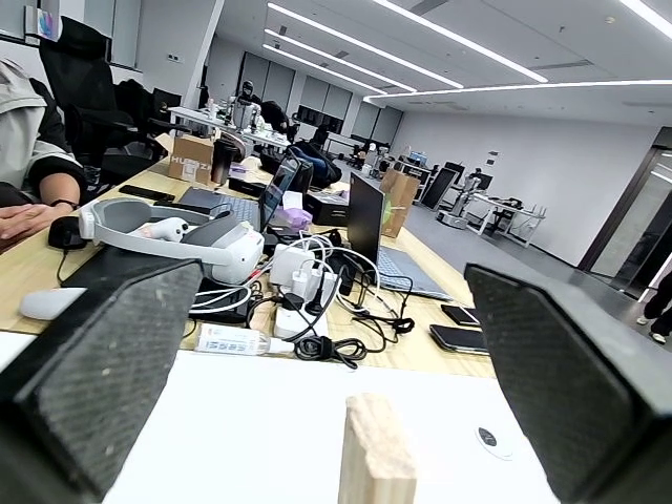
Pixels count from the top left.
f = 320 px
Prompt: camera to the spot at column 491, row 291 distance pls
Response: roughly 8.0 cm

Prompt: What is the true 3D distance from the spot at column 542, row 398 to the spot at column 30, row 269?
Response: roughly 66.2 cm

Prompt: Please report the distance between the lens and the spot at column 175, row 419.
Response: roughly 34.1 cm

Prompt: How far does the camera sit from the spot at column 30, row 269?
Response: roughly 48.8 cm

